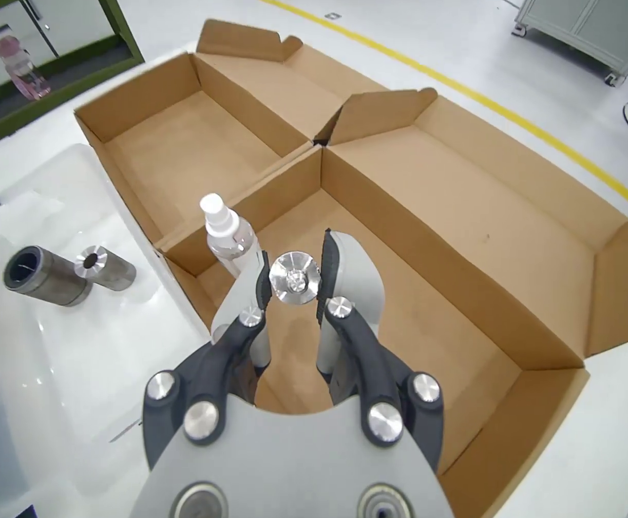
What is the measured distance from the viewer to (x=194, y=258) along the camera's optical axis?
26.2cm

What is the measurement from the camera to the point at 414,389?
0.071 metres

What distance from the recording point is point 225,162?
0.357 meters

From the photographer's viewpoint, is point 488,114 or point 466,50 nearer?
point 488,114

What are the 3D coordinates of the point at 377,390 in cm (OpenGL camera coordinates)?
(1.6, -3.5, -6.5)

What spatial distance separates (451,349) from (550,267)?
0.423 ft

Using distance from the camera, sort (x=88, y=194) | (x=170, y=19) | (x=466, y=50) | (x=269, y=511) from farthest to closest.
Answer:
(x=170, y=19)
(x=466, y=50)
(x=88, y=194)
(x=269, y=511)

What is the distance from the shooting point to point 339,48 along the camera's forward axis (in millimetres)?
1632

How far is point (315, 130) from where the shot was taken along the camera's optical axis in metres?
0.296

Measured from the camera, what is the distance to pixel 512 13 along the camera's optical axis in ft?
6.470

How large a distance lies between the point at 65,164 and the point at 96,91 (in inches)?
13.68

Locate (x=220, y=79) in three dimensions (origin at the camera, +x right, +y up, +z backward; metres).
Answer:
(-0.146, 0.279, -0.359)

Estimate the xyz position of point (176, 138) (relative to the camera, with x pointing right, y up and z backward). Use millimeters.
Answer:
(-226, 196, -380)

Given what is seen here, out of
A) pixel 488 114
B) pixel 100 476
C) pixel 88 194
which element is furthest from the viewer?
pixel 488 114

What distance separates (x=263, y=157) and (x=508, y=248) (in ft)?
1.070

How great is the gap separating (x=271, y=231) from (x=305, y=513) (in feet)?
0.926

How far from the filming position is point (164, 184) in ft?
1.121

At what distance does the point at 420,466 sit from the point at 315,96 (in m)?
0.471

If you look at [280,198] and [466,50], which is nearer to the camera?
[280,198]

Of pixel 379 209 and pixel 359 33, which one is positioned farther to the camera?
pixel 359 33

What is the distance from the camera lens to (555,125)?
4.381 feet

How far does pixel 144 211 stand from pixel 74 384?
0.690 feet

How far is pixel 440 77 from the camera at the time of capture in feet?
4.929
